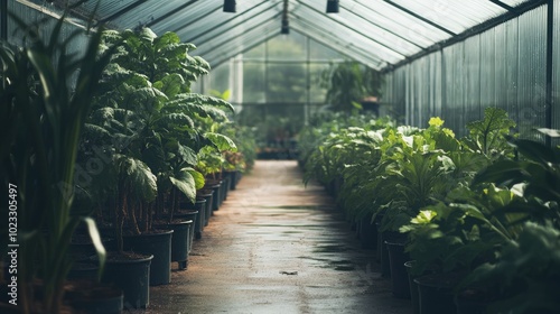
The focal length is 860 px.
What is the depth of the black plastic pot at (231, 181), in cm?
1375.4
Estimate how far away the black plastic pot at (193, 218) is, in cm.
697.3
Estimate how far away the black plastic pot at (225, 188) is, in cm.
1185.9
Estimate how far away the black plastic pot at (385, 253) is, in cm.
605.5
